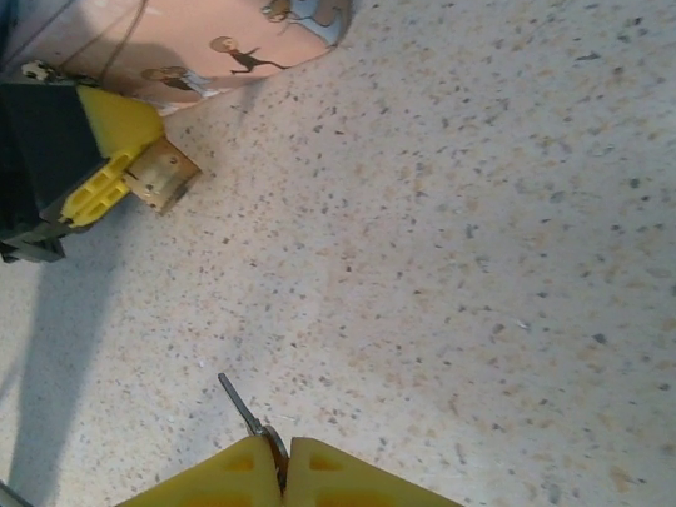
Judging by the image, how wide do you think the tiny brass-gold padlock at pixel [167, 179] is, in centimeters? 3 centimeters
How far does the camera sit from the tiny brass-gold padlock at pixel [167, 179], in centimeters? 23 centimeters
